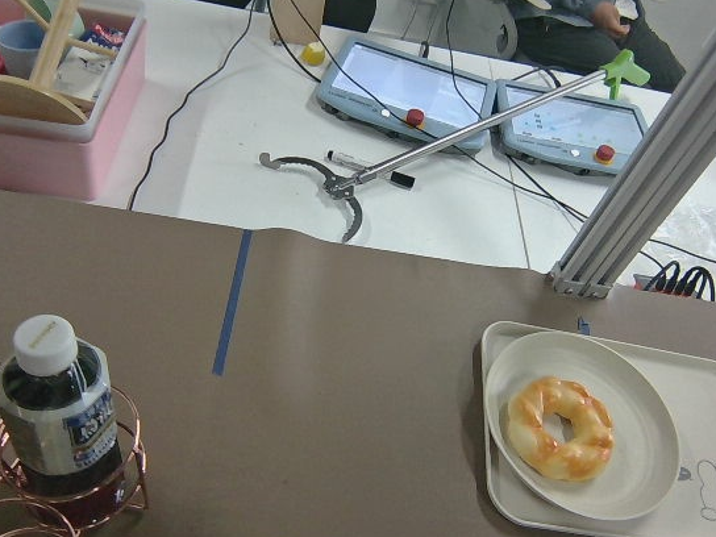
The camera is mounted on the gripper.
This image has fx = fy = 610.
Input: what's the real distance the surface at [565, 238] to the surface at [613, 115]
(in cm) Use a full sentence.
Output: From the surface at [565, 238] to the surface at [613, 115] it is 37 centimetres.
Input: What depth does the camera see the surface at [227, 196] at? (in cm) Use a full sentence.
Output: From the viewpoint of this photo, the surface at [227, 196] is 88 centimetres away.
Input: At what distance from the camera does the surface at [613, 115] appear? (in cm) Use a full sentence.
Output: The surface at [613, 115] appears at a camera distance of 117 centimetres.
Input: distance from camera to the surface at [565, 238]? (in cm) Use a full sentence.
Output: In camera coordinates, the surface at [565, 238] has a depth of 96 centimetres.
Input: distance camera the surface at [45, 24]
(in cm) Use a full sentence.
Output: The range from the camera to the surface at [45, 24] is 79 centimetres.
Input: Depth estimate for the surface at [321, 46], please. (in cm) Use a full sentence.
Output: The distance between the lens and the surface at [321, 46] is 115 centimetres.
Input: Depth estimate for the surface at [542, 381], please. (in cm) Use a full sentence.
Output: The depth at the surface at [542, 381] is 60 centimetres.
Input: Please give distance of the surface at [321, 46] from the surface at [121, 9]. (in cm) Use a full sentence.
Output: Taking depth into account, the surface at [321, 46] and the surface at [121, 9] are 36 centimetres apart.
